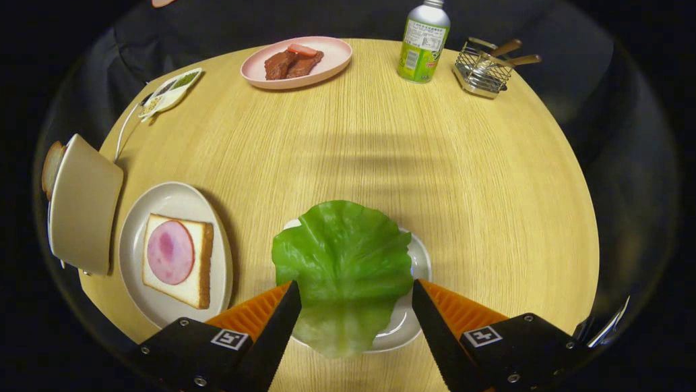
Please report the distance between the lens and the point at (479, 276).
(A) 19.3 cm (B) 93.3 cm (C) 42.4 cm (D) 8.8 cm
(A) 19.3 cm

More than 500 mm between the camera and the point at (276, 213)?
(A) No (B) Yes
(A) No

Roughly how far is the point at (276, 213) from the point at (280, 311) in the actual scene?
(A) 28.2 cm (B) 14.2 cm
(B) 14.2 cm

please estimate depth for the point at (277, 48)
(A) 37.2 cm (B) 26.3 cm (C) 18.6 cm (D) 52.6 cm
(A) 37.2 cm

